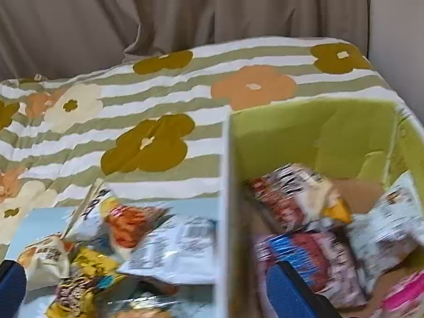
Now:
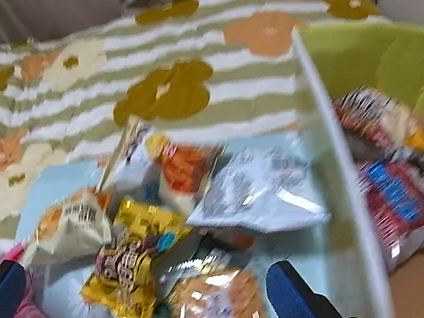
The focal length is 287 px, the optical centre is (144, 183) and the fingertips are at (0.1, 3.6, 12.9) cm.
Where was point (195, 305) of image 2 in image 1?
out of view
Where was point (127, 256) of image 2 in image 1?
[76, 290]
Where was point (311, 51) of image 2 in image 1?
[238, 135]
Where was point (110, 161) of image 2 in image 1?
[75, 215]
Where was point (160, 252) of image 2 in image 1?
[100, 289]
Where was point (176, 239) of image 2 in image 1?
[114, 281]
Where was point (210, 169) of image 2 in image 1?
[151, 229]
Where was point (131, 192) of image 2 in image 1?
[89, 241]
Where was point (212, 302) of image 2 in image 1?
out of view
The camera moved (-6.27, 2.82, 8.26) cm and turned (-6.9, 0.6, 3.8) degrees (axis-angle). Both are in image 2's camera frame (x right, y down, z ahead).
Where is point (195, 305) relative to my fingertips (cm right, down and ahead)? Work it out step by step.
Same point in image 1: out of view, so can't triangulate
Depth ≈ 22.7 cm
Right of the camera ≈ 4.4 cm
Down from the camera ≈ 10.5 cm
Offset = (right, down, depth) − fingertips = (4.4, 10.5, 22.7) − (0.1, 3.6, 12.9) = (4.3, 6.9, 9.8) cm
Between the fingers? no
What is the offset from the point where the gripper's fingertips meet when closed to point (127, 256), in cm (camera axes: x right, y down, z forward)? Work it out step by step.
Same point in image 1: (76, 290)
Lens distortion: too large to triangulate
Depth ≈ 25.7 cm
Right of the camera ≈ -1.5 cm
Down from the camera ≈ 6.7 cm
Offset = (right, down, depth) − fingertips = (-1.5, 6.7, 25.7) − (0.1, 3.6, 12.9) = (-1.6, 3.1, 12.8) cm
Between the fingers? no
